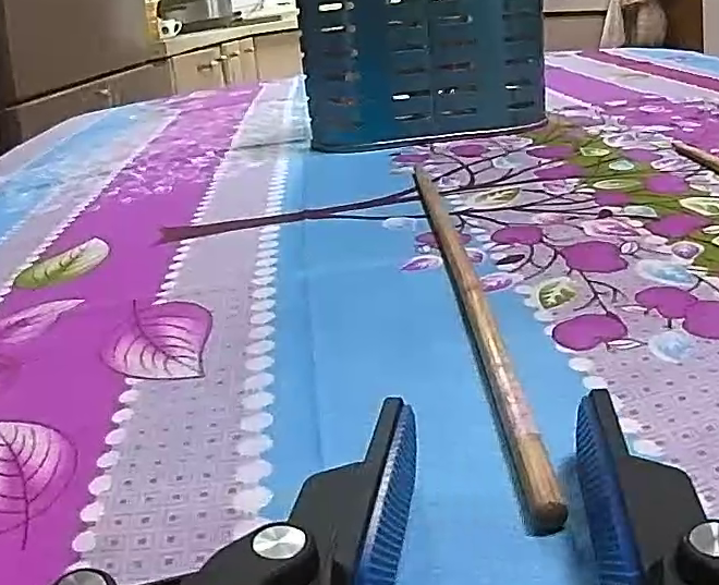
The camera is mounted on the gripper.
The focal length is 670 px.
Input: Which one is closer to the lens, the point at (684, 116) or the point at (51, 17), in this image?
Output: the point at (684, 116)
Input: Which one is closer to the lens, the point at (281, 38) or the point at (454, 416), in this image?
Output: the point at (454, 416)
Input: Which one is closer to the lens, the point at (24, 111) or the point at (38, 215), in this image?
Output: the point at (38, 215)
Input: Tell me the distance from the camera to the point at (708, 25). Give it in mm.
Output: about 1399 millimetres
